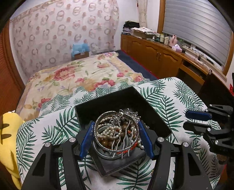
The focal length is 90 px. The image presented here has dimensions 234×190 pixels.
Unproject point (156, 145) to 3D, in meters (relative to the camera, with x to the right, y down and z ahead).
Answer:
(0.037, 0.043, 0.071)

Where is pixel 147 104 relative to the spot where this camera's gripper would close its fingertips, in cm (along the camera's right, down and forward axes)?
(5.7, -2.6, 3.5)

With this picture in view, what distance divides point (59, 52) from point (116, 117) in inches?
75.65

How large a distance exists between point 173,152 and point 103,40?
210.0 centimetres

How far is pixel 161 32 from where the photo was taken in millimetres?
1286

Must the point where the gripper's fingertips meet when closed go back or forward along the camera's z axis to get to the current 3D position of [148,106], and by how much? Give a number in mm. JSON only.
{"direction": "forward", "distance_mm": 34}

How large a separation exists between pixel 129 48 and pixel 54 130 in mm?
2007

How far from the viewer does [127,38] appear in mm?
1651

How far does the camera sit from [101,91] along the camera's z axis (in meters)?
0.636

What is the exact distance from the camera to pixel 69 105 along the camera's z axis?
0.483 meters

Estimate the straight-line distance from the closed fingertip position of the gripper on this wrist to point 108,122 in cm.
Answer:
5.7

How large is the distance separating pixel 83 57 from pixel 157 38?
146.1 centimetres

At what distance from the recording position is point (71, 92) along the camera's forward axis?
0.626 meters

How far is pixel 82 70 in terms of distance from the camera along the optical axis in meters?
0.893

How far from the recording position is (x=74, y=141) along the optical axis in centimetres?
7.2

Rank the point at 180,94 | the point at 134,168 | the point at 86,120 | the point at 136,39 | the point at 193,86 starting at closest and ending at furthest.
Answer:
1. the point at 134,168
2. the point at 86,120
3. the point at 180,94
4. the point at 193,86
5. the point at 136,39

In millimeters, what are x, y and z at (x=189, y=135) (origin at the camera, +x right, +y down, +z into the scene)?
(195, 95, 169)

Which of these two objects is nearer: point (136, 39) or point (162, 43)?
point (162, 43)

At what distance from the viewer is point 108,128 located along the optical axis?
16.4cm

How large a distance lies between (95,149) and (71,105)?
410 millimetres

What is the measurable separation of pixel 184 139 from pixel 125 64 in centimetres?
99.3

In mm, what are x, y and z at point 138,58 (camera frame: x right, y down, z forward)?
(418, -822, 1625)

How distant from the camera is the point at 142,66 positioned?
0.995m

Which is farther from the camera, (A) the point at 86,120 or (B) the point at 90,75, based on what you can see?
(B) the point at 90,75

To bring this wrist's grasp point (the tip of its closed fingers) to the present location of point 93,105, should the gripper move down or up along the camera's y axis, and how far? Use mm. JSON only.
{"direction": "up", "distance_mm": 23}

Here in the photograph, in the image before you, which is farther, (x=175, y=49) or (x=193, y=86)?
(x=193, y=86)

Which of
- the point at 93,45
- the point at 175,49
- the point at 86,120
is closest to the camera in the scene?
the point at 86,120
